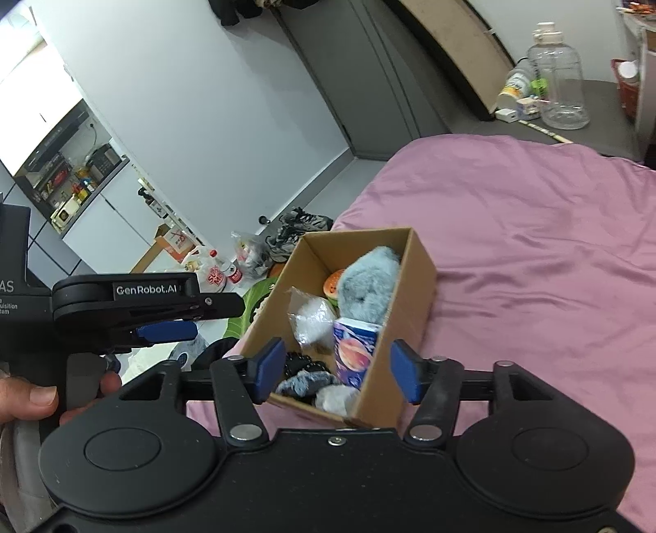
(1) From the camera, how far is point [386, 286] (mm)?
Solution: About 293 millimeters from the camera.
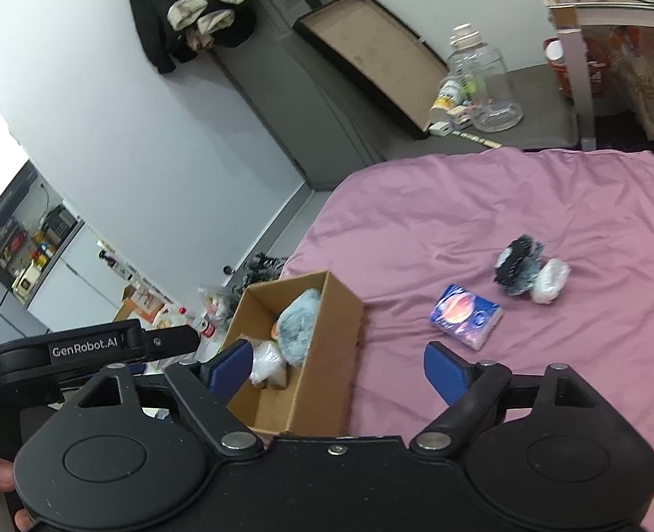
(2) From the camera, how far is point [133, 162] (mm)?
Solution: About 1176 millimeters from the camera.
